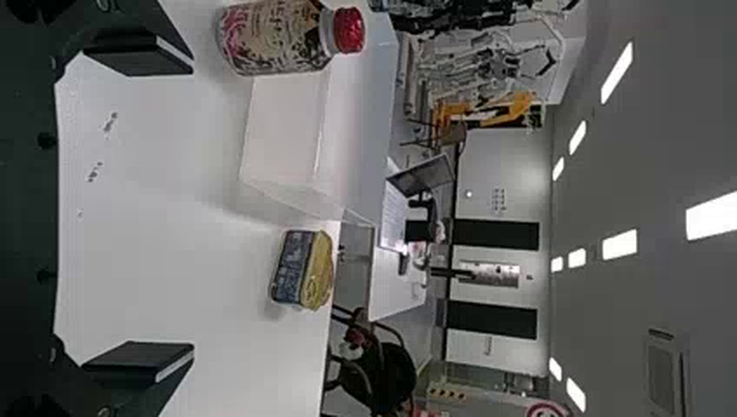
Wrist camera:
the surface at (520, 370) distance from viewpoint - 819 cm
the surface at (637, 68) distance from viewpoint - 452 cm
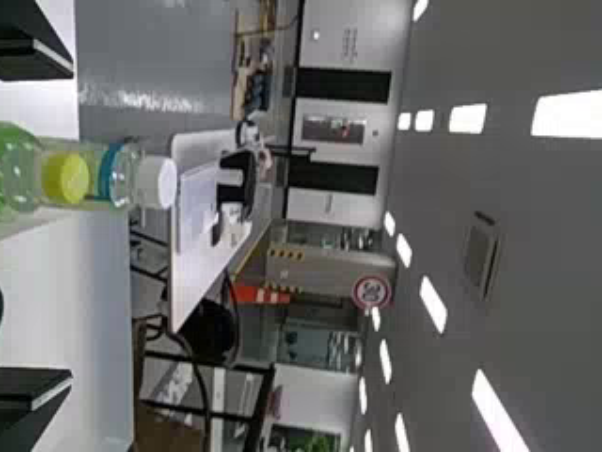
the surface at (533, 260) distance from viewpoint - 332 cm
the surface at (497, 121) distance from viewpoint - 424 cm
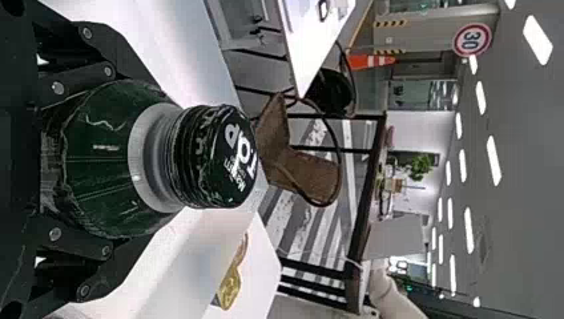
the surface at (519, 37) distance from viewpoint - 484 cm
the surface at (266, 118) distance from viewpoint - 151 cm
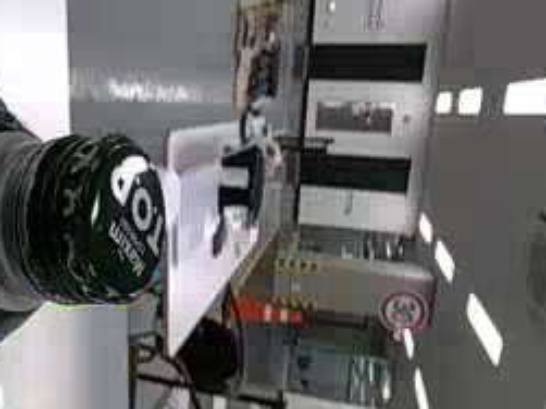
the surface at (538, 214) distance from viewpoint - 432 cm
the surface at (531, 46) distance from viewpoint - 493 cm
